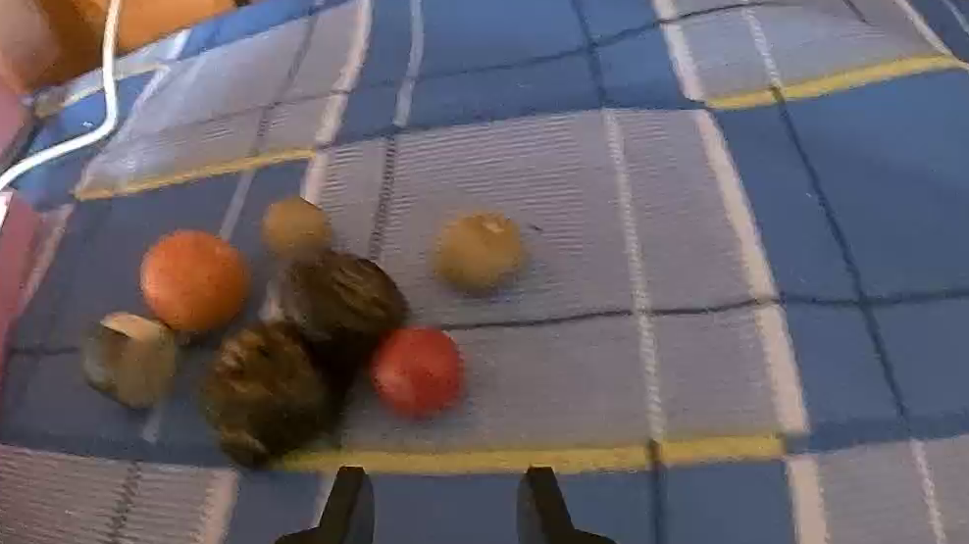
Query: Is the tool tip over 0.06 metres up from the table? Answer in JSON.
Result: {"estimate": false}
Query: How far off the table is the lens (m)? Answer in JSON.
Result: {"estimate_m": 0.154}
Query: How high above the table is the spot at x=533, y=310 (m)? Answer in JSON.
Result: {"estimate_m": 0.000}
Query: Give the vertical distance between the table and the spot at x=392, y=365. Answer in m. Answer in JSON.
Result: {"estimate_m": 0.018}
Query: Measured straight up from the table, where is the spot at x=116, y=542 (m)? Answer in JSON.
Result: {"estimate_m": 0.000}
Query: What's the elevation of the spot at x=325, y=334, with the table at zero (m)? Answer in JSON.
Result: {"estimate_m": 0.024}
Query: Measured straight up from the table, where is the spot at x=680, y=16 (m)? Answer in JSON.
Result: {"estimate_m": 0.023}
